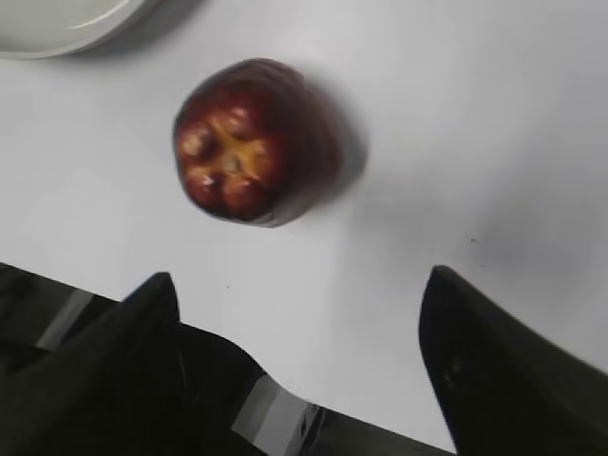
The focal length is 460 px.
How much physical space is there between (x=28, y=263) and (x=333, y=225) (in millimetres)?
209

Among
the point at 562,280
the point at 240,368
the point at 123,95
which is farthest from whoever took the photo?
the point at 240,368

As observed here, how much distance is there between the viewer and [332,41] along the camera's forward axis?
223 millimetres

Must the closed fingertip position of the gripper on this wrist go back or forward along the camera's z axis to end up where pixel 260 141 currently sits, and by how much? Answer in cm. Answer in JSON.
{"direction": "forward", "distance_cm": 4.8}

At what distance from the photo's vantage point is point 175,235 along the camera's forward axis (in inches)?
10.84

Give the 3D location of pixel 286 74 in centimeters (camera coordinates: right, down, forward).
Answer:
(-0.8, -5.7, 19.5)

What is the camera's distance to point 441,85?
0.216 metres

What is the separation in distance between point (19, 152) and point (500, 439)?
0.301 metres

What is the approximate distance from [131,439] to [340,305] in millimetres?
181

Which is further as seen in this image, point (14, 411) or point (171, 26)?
point (171, 26)

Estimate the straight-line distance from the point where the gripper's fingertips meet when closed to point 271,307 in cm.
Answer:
15.7

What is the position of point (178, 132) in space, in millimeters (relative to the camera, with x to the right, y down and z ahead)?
(-48, -29, 175)

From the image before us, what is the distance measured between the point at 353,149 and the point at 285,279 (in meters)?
0.085

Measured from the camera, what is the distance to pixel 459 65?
0.696 ft

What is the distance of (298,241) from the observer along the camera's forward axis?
25.6cm

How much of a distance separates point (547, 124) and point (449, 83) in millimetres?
47

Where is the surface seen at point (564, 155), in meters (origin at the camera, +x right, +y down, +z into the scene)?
(0.117, -0.025, 0.212)

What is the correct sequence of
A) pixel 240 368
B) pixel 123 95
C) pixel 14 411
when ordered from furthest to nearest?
pixel 240 368
pixel 123 95
pixel 14 411

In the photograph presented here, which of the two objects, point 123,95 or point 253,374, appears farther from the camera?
point 253,374

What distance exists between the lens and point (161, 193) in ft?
0.883

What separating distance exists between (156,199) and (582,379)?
0.239 meters

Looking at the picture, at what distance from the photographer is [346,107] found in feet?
0.754

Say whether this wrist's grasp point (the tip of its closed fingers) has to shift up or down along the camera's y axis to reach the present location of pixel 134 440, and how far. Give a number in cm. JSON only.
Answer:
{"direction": "down", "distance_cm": 1.9}

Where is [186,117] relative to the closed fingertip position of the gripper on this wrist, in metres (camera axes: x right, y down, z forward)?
(-0.043, -0.060, 0.053)

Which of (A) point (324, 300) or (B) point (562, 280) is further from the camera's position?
(A) point (324, 300)

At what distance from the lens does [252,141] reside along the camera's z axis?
0.169 meters

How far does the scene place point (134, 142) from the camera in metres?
0.264
